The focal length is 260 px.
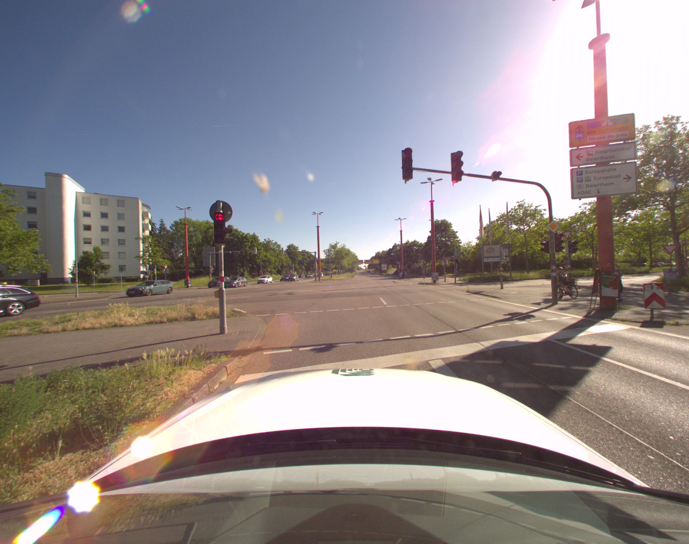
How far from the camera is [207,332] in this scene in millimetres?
7009

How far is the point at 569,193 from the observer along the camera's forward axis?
9.79 meters

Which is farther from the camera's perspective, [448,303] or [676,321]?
[448,303]

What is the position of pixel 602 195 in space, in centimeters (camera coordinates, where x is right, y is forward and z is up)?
(932, 950, 273)

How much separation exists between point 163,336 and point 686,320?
14176 mm

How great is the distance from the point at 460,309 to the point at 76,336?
12366 mm

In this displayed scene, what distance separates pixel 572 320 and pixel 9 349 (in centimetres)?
1463

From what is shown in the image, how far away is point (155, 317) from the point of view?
30.2ft

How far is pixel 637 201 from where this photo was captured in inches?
895

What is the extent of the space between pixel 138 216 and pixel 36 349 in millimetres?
66377

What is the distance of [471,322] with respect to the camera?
7649 millimetres

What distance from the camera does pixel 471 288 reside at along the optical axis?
68.2ft

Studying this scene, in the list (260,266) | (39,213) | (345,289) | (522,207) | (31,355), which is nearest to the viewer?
(31,355)

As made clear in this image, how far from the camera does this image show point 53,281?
47295 millimetres

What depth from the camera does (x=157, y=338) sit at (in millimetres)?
6561

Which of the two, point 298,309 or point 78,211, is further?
point 78,211

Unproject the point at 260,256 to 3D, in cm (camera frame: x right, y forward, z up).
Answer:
(-2287, 6629, 361)

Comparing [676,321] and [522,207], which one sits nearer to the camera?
[676,321]

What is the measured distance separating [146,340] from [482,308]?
36.7 feet

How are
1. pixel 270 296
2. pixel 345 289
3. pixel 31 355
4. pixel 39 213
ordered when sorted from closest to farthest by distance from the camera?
1. pixel 31 355
2. pixel 270 296
3. pixel 345 289
4. pixel 39 213

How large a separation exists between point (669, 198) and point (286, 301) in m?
35.8

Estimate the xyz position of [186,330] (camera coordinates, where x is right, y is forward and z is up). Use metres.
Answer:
(-4.62, 7.31, -1.68)

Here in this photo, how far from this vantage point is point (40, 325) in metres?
8.53
